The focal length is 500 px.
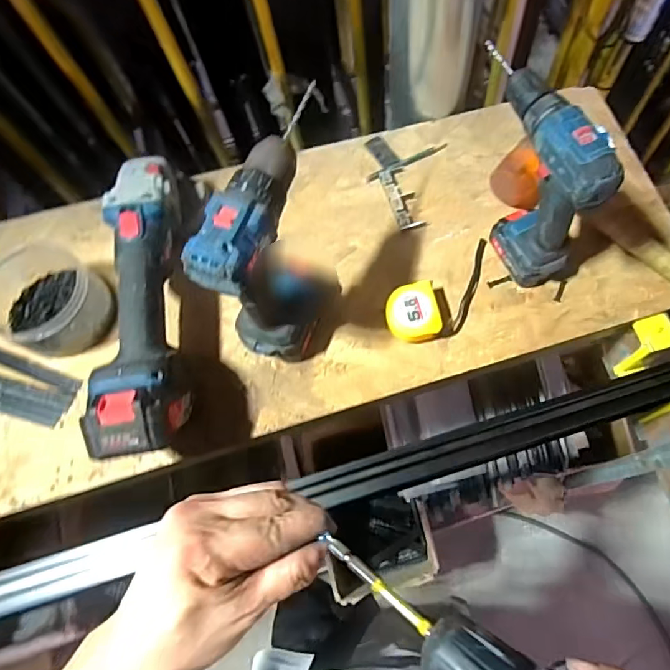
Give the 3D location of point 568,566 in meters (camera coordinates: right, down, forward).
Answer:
(0.652, 0.645, 1.299)

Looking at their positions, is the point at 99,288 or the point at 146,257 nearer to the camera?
the point at 146,257

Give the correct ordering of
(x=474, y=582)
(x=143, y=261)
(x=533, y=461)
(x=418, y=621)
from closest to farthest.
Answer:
(x=418, y=621) < (x=143, y=261) < (x=533, y=461) < (x=474, y=582)

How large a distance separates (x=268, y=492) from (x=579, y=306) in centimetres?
46.7

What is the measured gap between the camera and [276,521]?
289 millimetres

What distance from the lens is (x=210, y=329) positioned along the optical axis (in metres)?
0.65

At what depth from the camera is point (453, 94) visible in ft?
2.26

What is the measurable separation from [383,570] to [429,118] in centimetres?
96.2

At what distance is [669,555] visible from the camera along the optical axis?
1240 mm

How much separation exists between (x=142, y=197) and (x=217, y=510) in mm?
412

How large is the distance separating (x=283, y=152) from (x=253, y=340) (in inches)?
8.42

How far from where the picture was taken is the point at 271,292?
536 millimetres

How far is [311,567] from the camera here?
28.9cm

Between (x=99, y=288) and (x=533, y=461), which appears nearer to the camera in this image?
(x=99, y=288)

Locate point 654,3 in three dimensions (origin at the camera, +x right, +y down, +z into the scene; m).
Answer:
(0.546, -0.568, 0.778)

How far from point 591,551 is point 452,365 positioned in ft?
3.47

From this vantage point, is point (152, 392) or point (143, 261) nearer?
point (152, 392)

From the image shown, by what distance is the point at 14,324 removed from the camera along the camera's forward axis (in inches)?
25.83

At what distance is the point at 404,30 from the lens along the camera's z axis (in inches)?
24.42

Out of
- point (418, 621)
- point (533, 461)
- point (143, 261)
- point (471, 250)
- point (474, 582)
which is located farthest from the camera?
point (474, 582)

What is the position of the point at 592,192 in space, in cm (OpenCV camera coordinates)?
(23.4, -13.0, 42.1)

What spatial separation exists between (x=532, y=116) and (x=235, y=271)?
314 mm

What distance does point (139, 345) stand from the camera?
539 mm
